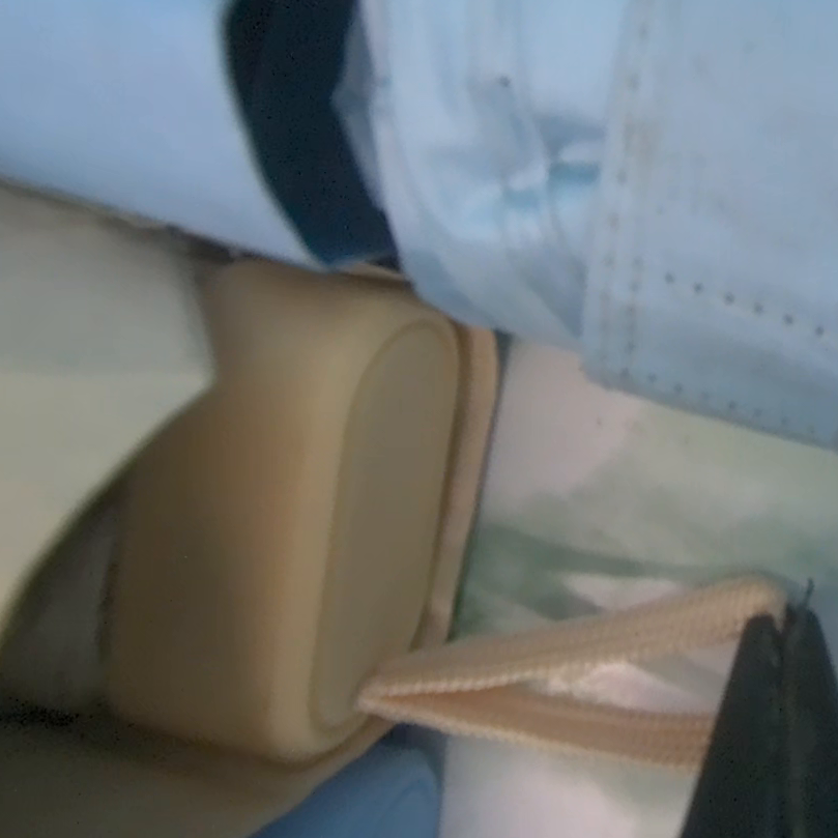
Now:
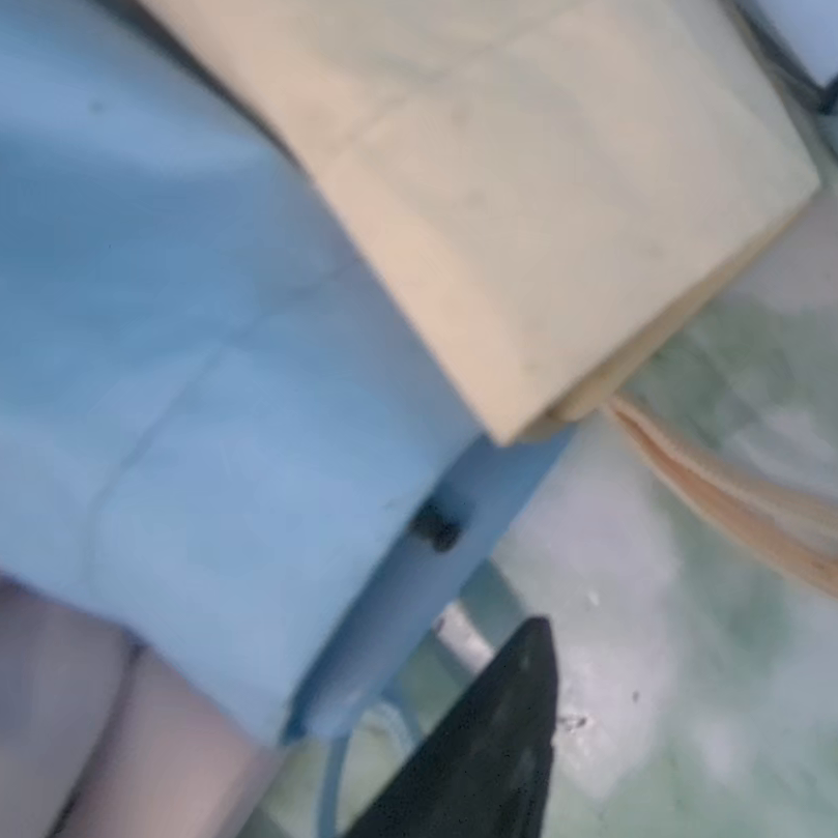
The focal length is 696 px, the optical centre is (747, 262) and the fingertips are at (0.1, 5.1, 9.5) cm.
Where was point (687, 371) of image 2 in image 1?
[518, 609]
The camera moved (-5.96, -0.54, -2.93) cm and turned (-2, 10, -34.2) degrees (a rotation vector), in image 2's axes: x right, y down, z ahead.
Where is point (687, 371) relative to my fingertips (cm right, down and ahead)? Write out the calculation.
In image 1: (518, 609)
Lens distortion: small
Corrected for the turn = (518, 609) rotated by (2, -10, 34.2) degrees = (216, 373)
Shift in x = 216 − 687 = -471 px
Pixels from centre = 216 − 747 = -531 px
Depth = (focal length × move right − pixels from centre × move ahead) / shift = (696 × (-5.96) − (-531) × (-2.93)) / (-471) = (-4148.16 − 1555.83) / (-471) = -5703.99 / (-471) = 12.1 cm
Right of the camera = (x − centre x) × depth / focal length = (687 − 747) × 12.1 / 696 = -1.0 cm
Down from the camera = (y − centre y) × depth / focal length = (371 − 262) × 12.1 / 696 = 1.9 cm
From the fingertips = (right, down, depth) − fingertips = (-1.0, 1.9, 12.1) − (0.1, 5.1, 9.5) = (-1.1, -3.2, 2.6) cm
Would closing now pinch that exact spot? no
